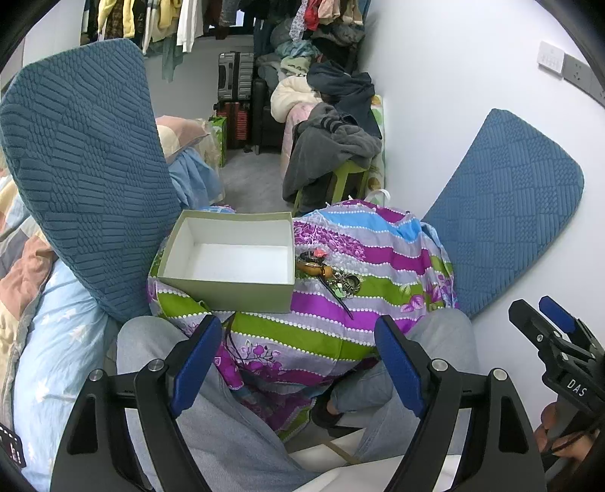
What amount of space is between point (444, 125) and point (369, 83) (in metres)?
0.70

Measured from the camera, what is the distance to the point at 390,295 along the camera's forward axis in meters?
0.52

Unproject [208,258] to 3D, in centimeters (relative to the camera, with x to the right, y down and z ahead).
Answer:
(-21.0, 0.9, 52.3)

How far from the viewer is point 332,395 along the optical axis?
0.62 metres

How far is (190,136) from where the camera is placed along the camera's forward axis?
1.966 feet

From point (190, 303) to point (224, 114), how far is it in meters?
1.68

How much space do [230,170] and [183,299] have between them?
1.42 meters

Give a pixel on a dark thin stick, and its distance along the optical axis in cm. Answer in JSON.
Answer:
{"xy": [338, 299], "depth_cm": 48.9}

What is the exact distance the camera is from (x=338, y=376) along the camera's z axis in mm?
471

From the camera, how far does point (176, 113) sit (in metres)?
1.91

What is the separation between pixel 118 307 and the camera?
1.021 ft

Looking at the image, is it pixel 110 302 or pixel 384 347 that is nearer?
pixel 384 347

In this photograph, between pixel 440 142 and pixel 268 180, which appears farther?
pixel 268 180

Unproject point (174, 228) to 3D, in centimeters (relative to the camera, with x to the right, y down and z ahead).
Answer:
(-25.1, -5.3, 42.8)

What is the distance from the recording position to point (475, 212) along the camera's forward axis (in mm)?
465

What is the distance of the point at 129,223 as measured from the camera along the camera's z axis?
0.35 metres

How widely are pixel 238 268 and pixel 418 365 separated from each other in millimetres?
477

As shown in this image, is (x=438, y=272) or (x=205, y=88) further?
(x=205, y=88)

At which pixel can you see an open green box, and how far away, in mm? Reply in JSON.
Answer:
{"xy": [230, 261], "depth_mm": 526}
